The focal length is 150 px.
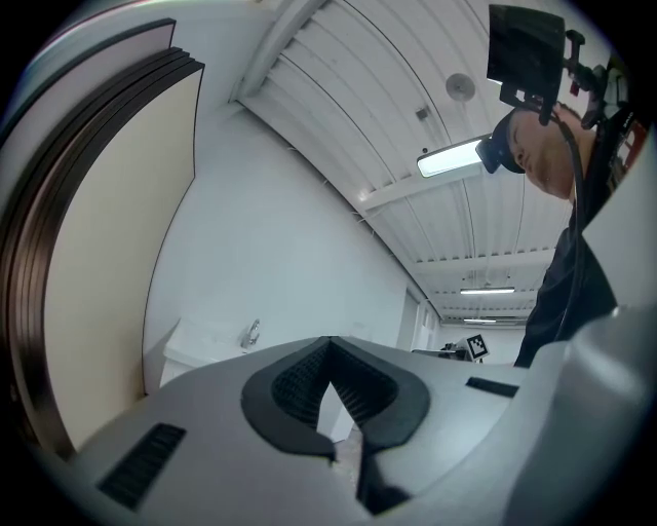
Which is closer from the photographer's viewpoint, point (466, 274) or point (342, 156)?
point (342, 156)

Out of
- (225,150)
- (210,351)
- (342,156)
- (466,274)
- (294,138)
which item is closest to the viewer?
(210,351)

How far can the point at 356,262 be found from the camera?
217.0 cm

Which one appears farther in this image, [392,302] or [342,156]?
[392,302]

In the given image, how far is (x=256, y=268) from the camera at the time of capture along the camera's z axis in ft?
4.136

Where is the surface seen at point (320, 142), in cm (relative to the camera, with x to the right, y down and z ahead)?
(-9.1, -142.4, 153.5)

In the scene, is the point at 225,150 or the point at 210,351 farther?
the point at 225,150

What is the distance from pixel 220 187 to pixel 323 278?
4.468 feet

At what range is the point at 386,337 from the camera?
2.594 metres

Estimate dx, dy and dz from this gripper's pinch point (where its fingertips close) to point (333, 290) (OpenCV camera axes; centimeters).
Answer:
(4.6, 25.7, 171.1)

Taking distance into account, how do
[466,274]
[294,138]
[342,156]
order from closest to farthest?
[294,138] < [342,156] < [466,274]

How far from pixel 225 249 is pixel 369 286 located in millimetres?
1941

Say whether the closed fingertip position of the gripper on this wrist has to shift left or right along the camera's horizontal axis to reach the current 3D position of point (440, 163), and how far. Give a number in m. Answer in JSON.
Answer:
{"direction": "right", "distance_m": 0.922}

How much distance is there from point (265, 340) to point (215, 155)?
1.713m

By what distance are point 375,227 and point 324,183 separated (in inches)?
39.47

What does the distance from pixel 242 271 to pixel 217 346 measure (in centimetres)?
63.5

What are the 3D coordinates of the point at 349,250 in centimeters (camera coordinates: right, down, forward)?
(28.5, -19.1, 209.0)

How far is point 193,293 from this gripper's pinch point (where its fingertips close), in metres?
1.288

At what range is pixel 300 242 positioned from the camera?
1580mm

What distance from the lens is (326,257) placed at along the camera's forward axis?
1.805 m

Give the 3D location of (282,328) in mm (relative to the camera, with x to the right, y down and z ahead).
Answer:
(-430, 603, 1365)

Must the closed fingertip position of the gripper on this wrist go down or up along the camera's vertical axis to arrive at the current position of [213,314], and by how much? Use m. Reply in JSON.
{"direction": "down", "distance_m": 0.333}

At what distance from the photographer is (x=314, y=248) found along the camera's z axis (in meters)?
1.696

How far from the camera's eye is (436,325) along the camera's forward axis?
15.940 feet

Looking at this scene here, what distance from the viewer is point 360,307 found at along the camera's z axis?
7.044 ft

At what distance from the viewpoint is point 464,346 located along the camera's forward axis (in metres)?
0.272

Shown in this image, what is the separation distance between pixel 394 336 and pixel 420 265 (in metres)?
1.585
